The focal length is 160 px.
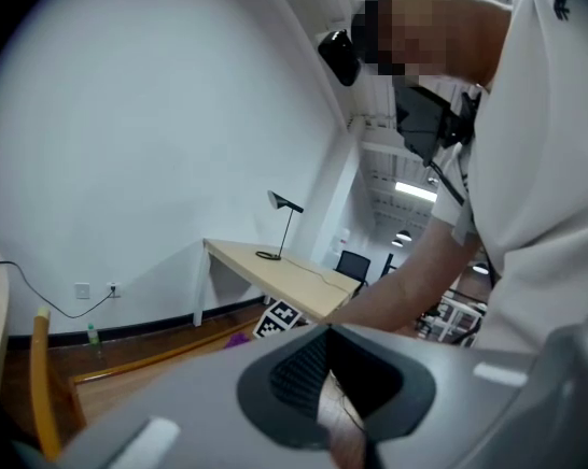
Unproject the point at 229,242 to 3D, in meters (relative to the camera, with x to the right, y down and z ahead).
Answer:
(-0.504, 0.060, 1.254)

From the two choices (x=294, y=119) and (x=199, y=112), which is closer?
(x=199, y=112)

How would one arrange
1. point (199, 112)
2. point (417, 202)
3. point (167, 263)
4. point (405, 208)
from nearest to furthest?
point (199, 112) → point (167, 263) → point (417, 202) → point (405, 208)

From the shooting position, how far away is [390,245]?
4503 mm

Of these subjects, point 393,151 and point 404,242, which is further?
point 404,242

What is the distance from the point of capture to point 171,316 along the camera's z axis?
1.009 meters

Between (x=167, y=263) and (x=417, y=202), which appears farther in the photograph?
(x=417, y=202)

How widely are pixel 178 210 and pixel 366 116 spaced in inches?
100.32

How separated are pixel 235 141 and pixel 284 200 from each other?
0.549 m

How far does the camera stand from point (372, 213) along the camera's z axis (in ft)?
15.652

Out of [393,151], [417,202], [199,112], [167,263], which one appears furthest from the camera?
[417,202]

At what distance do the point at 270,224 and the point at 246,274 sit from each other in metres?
0.843

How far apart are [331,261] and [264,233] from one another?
155.8 centimetres

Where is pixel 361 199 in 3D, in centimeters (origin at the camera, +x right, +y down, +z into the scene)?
(168.9, -91.1, 385.8)

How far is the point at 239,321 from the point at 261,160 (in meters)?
1.443

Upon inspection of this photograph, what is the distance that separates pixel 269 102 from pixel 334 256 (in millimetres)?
2340

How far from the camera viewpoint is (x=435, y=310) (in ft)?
7.147

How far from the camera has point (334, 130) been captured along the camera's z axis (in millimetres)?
1930

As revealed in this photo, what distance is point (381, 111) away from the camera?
67.99 inches

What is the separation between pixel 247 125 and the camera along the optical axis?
41.74 inches

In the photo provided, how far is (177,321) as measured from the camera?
1.035 m

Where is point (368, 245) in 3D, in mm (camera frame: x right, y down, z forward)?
(2375, 348, 4806)

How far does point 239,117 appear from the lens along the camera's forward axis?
99.3cm
